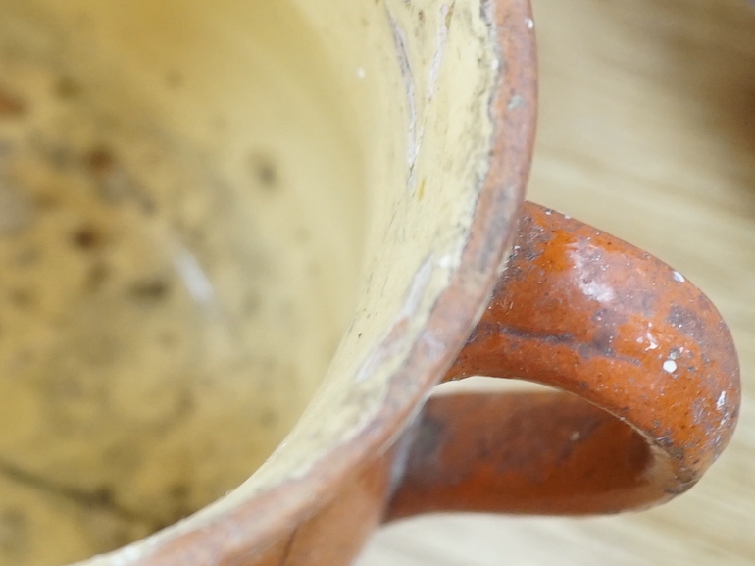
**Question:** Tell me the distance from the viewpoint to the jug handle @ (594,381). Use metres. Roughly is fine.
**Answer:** 0.30 m from the camera.

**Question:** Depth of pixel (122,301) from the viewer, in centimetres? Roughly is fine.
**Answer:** 39 cm, roughly.

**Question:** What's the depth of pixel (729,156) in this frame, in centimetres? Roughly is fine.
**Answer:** It's about 40 cm away.

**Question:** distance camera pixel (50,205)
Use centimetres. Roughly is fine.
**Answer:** I'd say 40 cm.

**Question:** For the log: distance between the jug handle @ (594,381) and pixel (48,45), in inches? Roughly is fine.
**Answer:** Best guess: 5 in.

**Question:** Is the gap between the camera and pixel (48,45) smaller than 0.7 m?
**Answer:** yes

